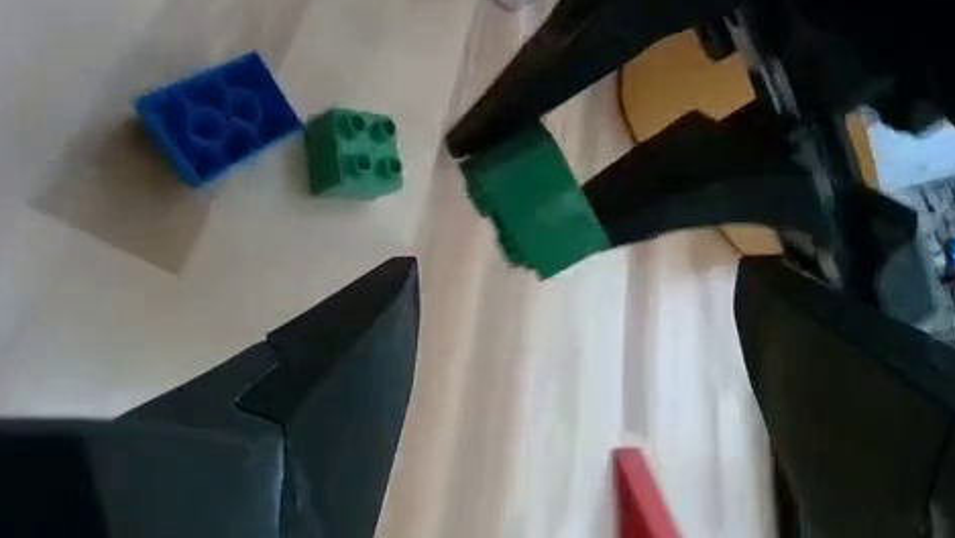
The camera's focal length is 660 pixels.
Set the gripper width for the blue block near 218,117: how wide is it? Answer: 3.1 centimeters
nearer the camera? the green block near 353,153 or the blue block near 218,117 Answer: The blue block
